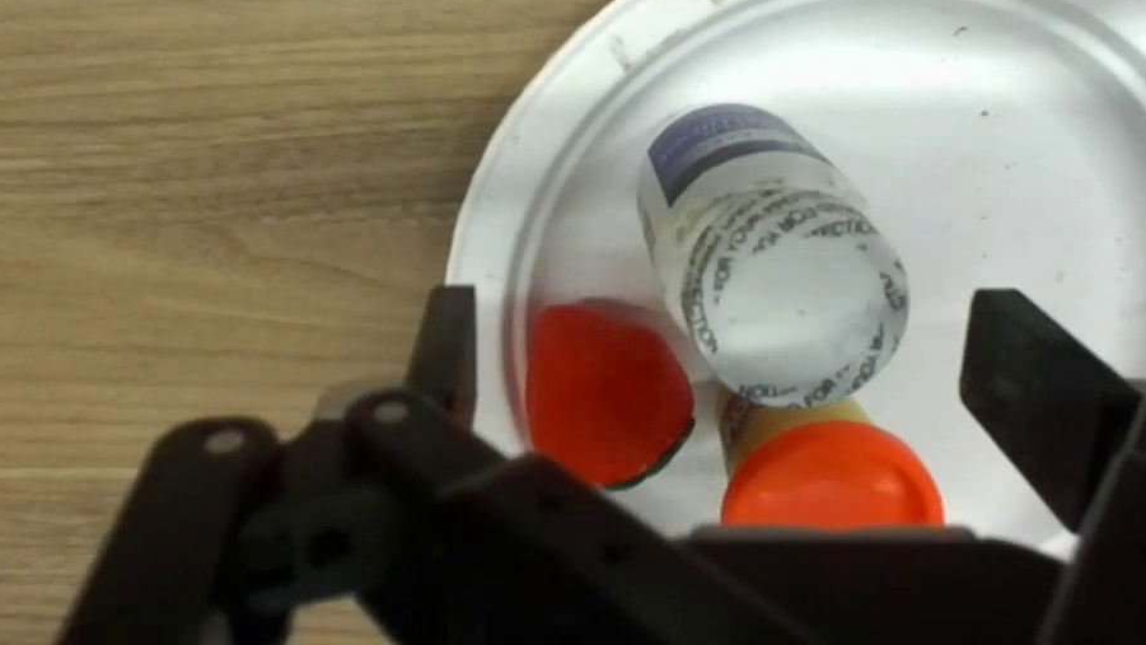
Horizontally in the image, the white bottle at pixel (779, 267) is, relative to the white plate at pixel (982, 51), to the left.
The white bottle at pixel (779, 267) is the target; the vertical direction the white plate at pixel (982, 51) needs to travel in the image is down.
